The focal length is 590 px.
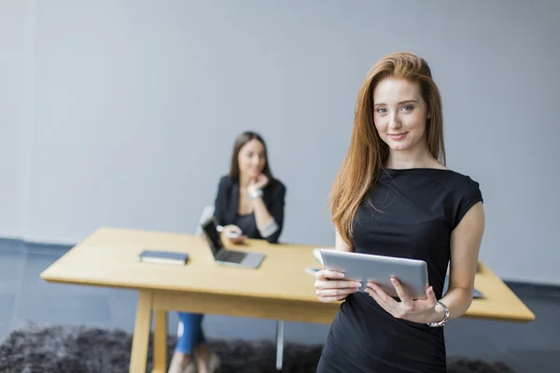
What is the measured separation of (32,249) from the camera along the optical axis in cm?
465

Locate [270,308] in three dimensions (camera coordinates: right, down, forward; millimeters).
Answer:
(-43, 537, 2596)

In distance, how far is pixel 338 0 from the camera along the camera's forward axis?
4324 millimetres

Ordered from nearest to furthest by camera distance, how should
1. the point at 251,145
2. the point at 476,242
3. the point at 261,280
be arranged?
the point at 476,242
the point at 261,280
the point at 251,145

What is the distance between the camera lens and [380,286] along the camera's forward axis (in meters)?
1.46

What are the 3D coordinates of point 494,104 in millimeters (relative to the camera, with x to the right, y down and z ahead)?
(1618, -617, 4445)

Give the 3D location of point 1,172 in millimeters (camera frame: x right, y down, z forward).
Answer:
(-2205, -107, 4656)

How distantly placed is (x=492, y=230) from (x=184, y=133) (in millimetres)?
2503

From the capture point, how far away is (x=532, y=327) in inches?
160

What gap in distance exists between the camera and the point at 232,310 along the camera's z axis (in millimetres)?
2572

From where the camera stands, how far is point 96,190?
463 centimetres

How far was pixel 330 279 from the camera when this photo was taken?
60.3 inches

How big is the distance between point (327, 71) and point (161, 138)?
1364 mm

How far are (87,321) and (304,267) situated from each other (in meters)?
1.56

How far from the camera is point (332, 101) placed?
14.5ft

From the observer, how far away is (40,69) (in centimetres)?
448

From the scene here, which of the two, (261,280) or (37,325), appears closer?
(261,280)

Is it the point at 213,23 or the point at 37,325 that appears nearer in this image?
the point at 37,325

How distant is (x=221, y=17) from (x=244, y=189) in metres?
1.62

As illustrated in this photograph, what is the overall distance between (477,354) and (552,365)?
0.47 metres

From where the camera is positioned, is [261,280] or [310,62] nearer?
[261,280]

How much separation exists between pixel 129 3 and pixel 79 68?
62cm

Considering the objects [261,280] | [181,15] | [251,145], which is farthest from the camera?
[181,15]
